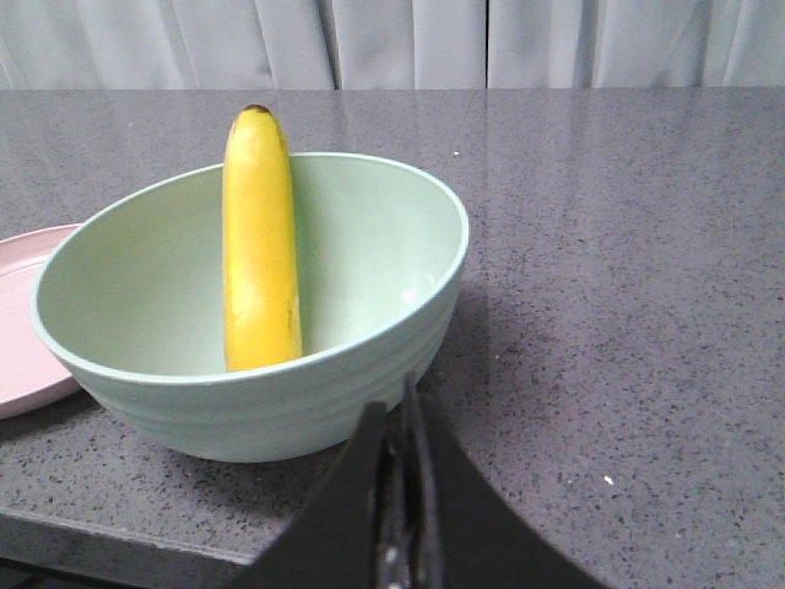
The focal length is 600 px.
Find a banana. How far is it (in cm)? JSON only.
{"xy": [260, 257], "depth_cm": 31.6}
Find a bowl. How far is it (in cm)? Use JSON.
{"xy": [129, 291], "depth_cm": 32.6}
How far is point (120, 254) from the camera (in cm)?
32.6
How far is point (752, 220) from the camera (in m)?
0.445
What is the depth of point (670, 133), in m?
0.591
